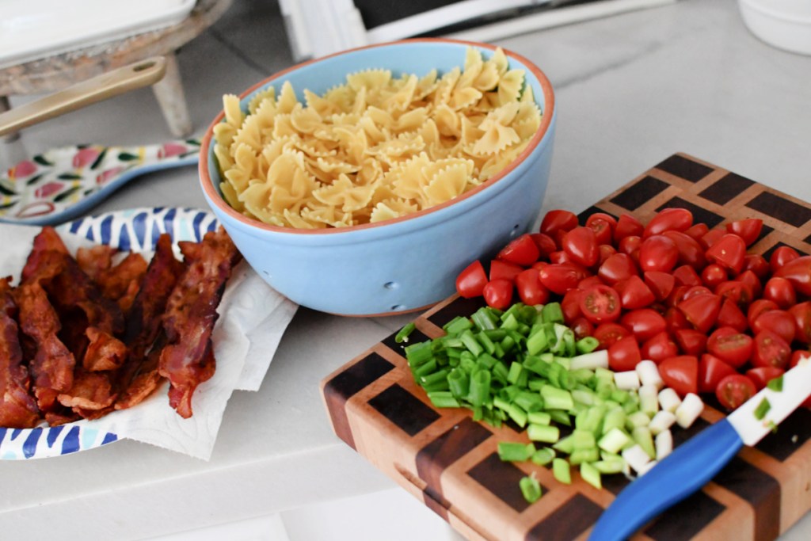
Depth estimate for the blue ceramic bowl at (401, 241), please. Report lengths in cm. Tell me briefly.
The range from the camera to the blue ceramic bowl at (401, 241) is 79.2 centimeters.

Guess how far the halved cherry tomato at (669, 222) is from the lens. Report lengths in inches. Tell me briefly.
The halved cherry tomato at (669, 222) lies at roughly 32.6 inches from the camera.

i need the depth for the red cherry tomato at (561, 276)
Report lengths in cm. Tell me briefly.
The estimated depth of the red cherry tomato at (561, 276) from the camera is 79.4 centimeters.

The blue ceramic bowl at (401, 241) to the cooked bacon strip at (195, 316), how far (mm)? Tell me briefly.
The blue ceramic bowl at (401, 241) and the cooked bacon strip at (195, 316) are 152 millimeters apart.

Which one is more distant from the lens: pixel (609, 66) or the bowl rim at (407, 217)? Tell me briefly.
Of pixel (609, 66) and the bowl rim at (407, 217), the one sitting further away is pixel (609, 66).

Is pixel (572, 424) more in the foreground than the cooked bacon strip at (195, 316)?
yes

